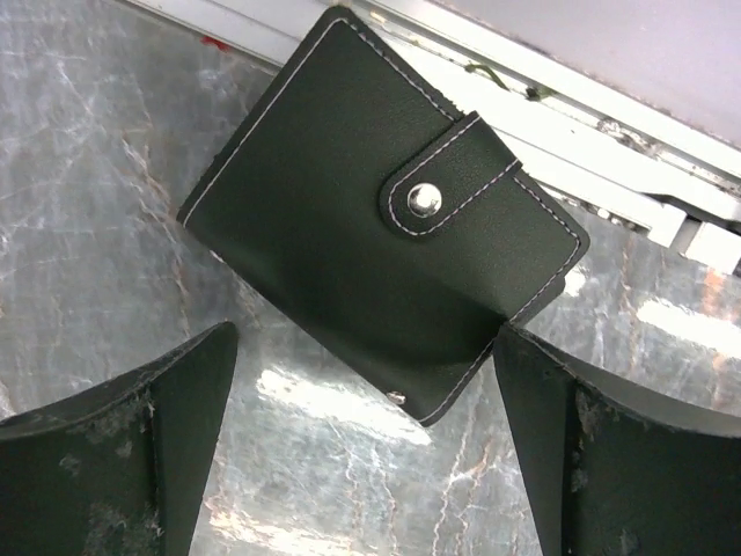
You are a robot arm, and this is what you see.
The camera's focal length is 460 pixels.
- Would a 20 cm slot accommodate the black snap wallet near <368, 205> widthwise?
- Yes.
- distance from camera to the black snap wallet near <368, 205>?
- That's 12.8 cm.
